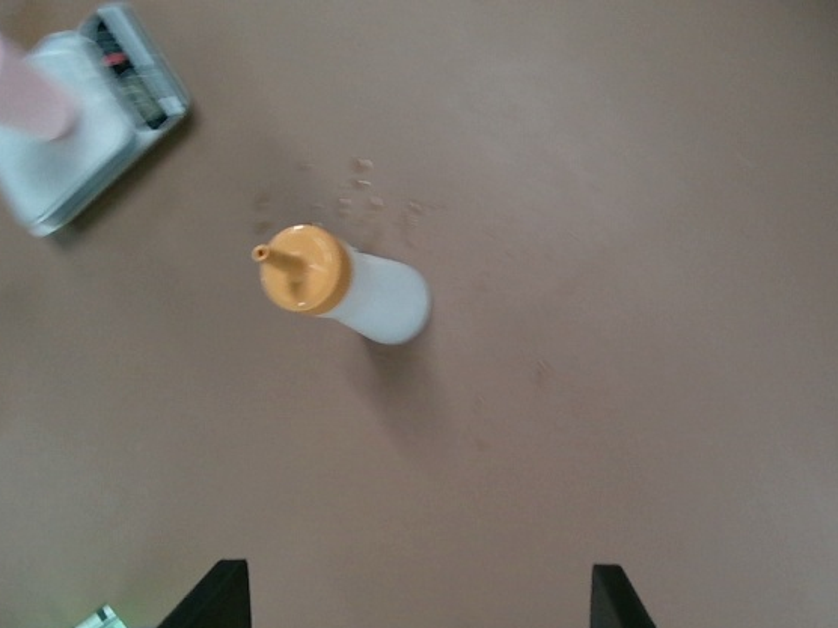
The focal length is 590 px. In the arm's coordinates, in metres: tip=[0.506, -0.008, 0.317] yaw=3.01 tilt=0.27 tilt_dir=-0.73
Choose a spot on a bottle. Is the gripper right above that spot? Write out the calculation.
Bottle: pixel (314, 274)
Going straight down, the gripper lands at: (534, 449)
Offset right in the picture ≈ -0.113 m
Offset up in the picture ≈ 0.121 m
Picture right, in the arm's axes = (cos(yaw), sin(yaw)) = (cos(3.01), sin(3.01)) = (-0.991, 0.131)
Picture up, in the arm's axes = (-sin(yaw), cos(yaw)) = (-0.131, -0.991)
Move = offset right * picture right + offset up * picture up = -0.113 * (-0.991, 0.131) + 0.121 * (-0.131, -0.991) = (0.096, -0.135) m
New position = tip + move = (0.506, -0.008) + (0.096, -0.135) = (0.602, -0.143) m
Length of the move = sqrt(0.096^2 + (-0.135)^2) = 0.166 m
Lined up (within 0.02 m)? 0.166 >= 0.02, so no
